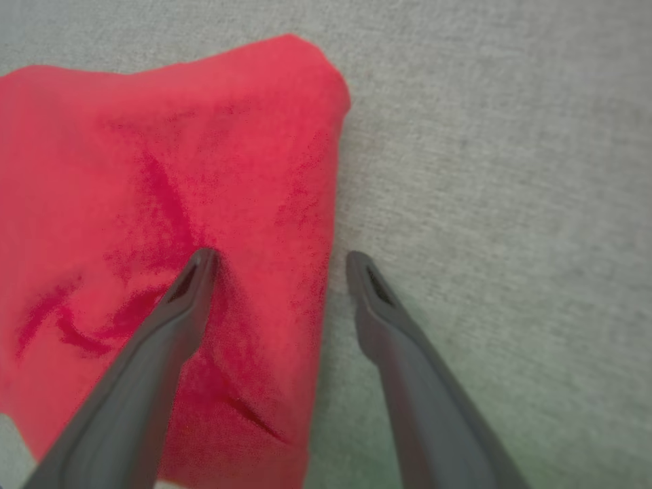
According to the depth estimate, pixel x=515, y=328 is 3.6 inches from the camera.
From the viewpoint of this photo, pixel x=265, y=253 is 3.8 inches away.
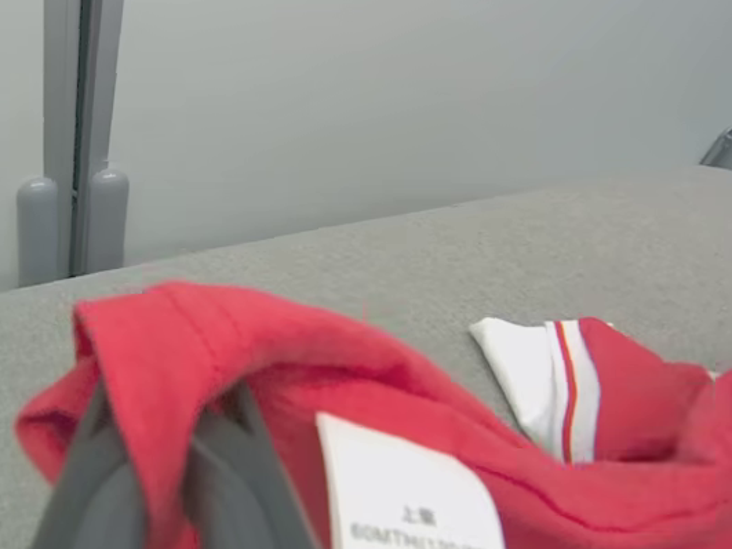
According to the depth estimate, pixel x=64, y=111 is 21.6 inches from the camera.
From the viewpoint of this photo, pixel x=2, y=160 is 21.4 inches away.
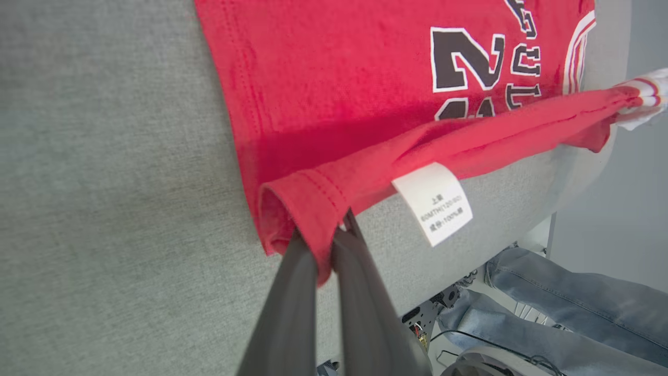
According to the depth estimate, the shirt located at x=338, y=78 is 5.8 inches from the camera.
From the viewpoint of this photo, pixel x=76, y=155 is 4.1 inches away.
